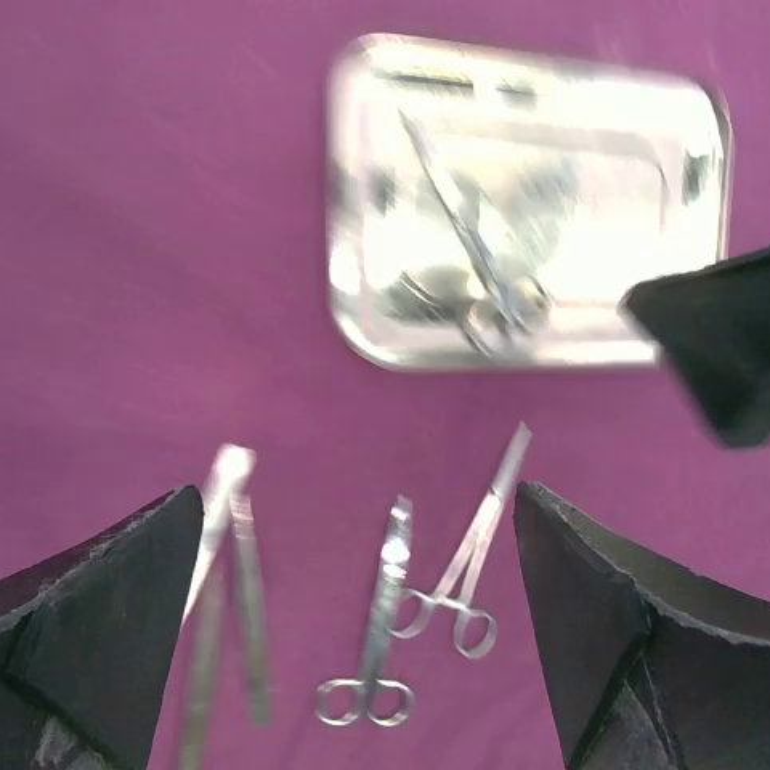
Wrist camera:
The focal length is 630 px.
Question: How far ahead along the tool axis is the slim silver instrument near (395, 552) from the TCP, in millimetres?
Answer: 83 millimetres

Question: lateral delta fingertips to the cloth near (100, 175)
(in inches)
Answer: left 4.8 inches

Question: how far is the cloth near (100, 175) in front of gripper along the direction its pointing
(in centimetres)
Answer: 17.4 centimetres

